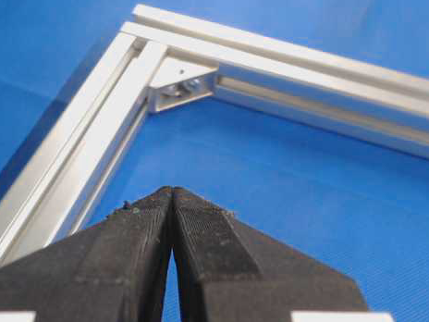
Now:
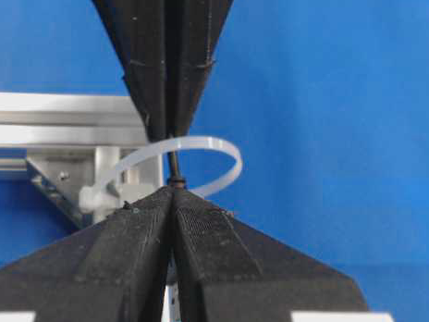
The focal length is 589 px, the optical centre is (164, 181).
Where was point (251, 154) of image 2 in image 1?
out of view
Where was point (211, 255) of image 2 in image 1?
on the gripper
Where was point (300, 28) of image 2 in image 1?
out of view
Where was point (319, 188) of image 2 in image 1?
out of view
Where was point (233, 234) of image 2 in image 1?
on the gripper
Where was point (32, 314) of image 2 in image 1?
on the gripper
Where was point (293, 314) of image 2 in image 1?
on the gripper
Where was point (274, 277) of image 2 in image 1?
on the gripper
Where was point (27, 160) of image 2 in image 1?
out of view
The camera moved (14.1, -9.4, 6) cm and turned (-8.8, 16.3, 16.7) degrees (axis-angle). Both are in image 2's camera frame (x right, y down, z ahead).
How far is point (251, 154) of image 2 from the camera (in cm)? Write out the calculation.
Match in image 1: out of view, so can't triangulate
Depth by eye ≈ 30.5 cm
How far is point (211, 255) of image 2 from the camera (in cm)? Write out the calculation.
Match in image 1: it moves with the camera, so can't triangulate
Depth by eye ≈ 9.0 cm
